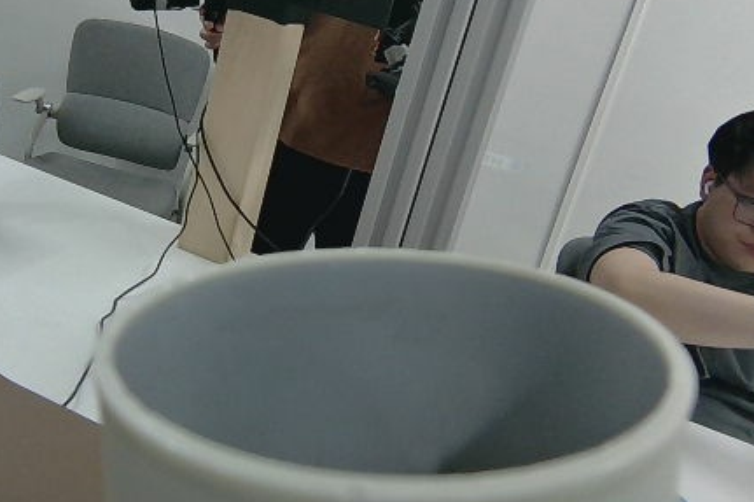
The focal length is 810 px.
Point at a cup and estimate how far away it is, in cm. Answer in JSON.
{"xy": [342, 427], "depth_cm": 15.6}
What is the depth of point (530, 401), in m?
0.145
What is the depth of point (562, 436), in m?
0.140
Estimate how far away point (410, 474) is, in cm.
15.4
